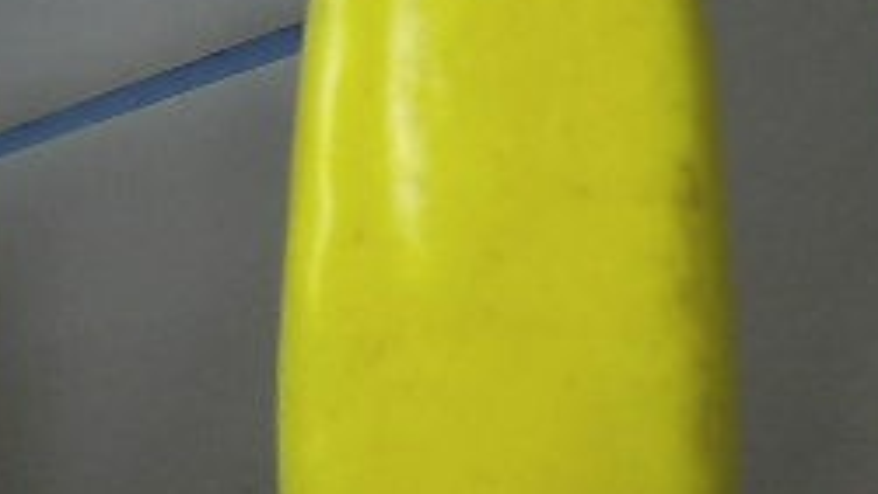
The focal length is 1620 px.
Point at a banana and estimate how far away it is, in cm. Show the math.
Position in the image: (508, 394)
Opposite edges: (285, 292), (729, 292)
Span in the image = 729 - 285 = 444 px
Physical span ~ 3.7 cm
Distance from the camera = focal length * physical span / span in the image = 1620 * 3.7 / 444 = 13.5 cm
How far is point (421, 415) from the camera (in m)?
0.125
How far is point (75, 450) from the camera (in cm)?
57.9
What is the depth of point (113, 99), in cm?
59.1
